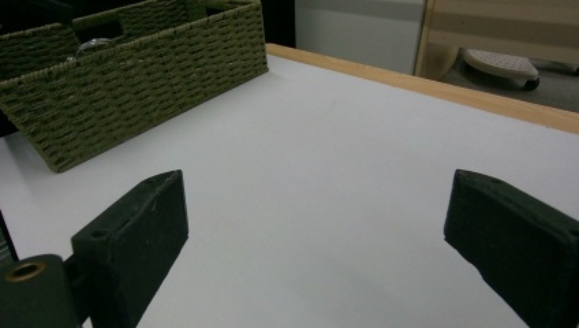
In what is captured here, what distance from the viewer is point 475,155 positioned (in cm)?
32.9

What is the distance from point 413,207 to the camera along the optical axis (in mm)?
283

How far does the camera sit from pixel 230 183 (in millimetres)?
332

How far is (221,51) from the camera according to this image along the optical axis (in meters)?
0.473

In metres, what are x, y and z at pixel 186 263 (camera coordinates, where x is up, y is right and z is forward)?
(-0.086, -0.089, 0.257)

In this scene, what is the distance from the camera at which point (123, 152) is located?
1.310 feet

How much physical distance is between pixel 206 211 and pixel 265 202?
0.061m

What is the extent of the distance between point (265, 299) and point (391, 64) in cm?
154.0

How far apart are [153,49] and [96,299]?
0.409 metres

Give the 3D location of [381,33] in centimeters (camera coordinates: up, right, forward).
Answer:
(64.8, 46.2, 147.2)

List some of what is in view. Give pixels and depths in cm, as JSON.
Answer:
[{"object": "basket", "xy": [137, 82], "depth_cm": 40.1}]

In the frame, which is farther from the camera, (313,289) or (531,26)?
(531,26)

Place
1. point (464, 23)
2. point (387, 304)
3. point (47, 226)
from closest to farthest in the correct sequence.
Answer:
point (387, 304), point (47, 226), point (464, 23)

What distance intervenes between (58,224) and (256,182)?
0.694ft

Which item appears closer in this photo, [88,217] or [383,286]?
[383,286]

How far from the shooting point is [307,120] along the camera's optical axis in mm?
417

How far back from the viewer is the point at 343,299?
0.726ft

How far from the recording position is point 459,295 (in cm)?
21.5
